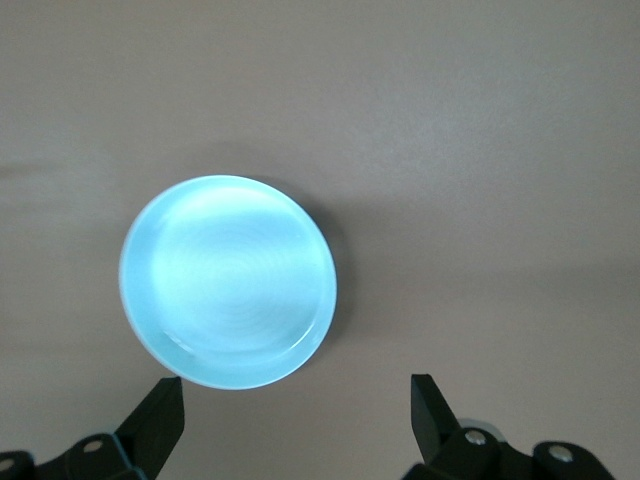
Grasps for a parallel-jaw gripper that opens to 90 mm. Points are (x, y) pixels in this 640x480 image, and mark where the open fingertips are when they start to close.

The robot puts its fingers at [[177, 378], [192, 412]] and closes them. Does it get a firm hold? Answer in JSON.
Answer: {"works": false, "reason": "misses"}

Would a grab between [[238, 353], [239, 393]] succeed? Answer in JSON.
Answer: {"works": true}

